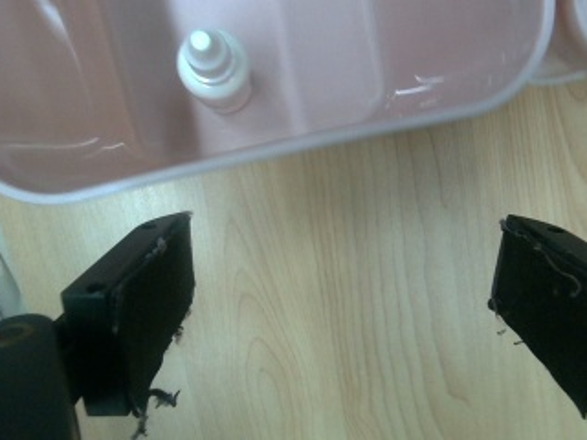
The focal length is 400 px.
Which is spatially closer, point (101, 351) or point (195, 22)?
point (101, 351)

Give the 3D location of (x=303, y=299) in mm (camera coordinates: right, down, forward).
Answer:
(6, 49, 246)

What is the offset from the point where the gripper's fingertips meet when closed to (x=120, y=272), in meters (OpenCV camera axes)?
(-0.042, 0.003, -0.042)

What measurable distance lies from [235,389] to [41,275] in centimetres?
13.4

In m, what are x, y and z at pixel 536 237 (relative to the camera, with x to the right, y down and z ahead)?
(0.051, 0.004, 0.082)

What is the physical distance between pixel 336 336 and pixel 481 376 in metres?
0.106

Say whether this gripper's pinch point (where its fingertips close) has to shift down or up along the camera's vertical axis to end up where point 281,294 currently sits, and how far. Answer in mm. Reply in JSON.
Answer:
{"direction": "down", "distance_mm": 39}

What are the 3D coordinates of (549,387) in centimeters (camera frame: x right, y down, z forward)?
(17.8, 11.7, 27.1)

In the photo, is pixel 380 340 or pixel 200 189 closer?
pixel 200 189

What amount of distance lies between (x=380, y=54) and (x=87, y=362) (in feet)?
0.690

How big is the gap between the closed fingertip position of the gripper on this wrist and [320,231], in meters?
0.127

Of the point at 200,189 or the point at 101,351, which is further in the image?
the point at 200,189

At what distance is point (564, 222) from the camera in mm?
249

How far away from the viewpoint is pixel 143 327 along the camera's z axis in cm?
7.4

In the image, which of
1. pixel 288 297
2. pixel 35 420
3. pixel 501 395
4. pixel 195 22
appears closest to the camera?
pixel 35 420

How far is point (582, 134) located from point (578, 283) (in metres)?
0.222

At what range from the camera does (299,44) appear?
0.713 ft

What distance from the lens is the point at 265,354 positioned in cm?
25.1

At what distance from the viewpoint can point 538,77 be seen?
23.1cm

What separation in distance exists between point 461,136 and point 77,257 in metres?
0.235

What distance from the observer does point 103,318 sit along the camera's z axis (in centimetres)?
6.4

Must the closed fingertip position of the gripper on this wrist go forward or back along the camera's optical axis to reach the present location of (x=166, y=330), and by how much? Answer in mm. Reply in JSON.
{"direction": "back", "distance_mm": 28}

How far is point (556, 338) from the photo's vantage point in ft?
0.247

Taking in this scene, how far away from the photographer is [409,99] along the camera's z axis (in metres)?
0.225

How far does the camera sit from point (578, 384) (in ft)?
0.230

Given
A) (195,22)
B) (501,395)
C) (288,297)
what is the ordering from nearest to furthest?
(195,22)
(288,297)
(501,395)

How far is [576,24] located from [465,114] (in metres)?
0.086
